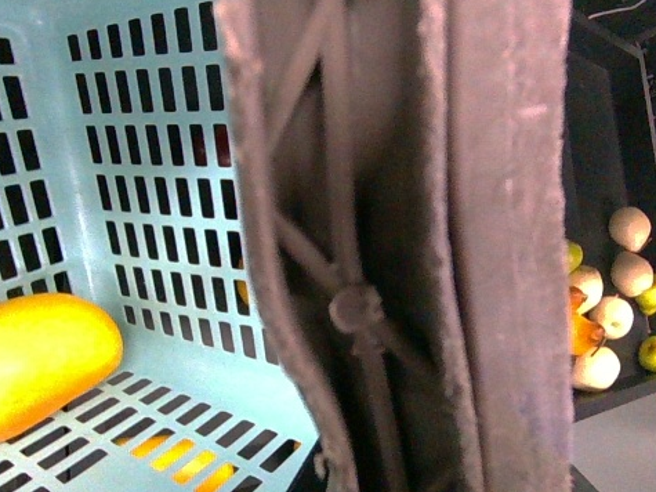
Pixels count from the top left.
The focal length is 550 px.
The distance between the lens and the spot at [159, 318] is 12.6 inches.
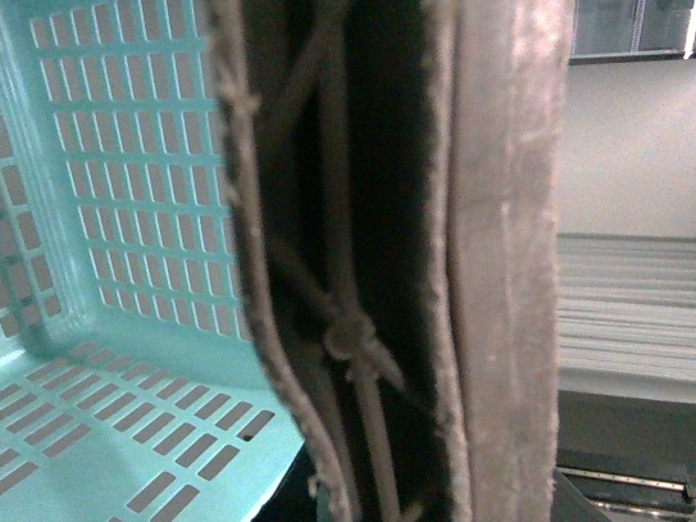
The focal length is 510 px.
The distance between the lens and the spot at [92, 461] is 9.8 inches.
